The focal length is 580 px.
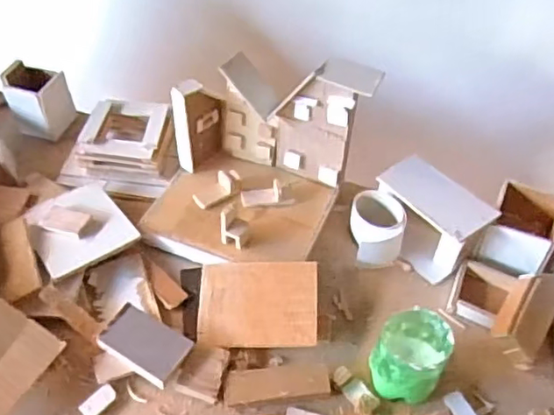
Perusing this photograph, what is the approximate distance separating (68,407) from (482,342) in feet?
1.243

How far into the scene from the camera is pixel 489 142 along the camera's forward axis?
39.48 inches

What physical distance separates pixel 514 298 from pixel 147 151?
0.407 metres

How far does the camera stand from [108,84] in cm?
116.0

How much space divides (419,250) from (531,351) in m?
0.144

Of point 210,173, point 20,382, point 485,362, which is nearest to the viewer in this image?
point 20,382

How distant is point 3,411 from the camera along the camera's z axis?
0.473 meters

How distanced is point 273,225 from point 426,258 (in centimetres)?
16.5

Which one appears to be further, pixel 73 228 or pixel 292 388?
pixel 73 228

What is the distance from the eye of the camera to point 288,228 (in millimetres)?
607

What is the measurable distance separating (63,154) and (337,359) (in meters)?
0.408

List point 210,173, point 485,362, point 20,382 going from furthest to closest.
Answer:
point 210,173
point 485,362
point 20,382

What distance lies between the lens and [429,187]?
604mm

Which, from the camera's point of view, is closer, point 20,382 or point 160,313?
point 20,382

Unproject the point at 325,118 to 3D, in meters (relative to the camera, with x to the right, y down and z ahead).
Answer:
(0.048, -0.089, 0.582)

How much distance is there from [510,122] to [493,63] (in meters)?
0.102

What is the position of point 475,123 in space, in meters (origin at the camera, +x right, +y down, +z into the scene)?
(0.339, -0.145, 1.008)

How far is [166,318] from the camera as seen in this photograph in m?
0.549

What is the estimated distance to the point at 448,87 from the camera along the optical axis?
1023mm

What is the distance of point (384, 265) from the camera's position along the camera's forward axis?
0.611 m

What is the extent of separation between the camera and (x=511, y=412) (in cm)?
51.3

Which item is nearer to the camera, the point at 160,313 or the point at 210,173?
the point at 160,313

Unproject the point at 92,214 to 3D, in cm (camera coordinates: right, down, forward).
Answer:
(-19.2, 0.7, 59.7)
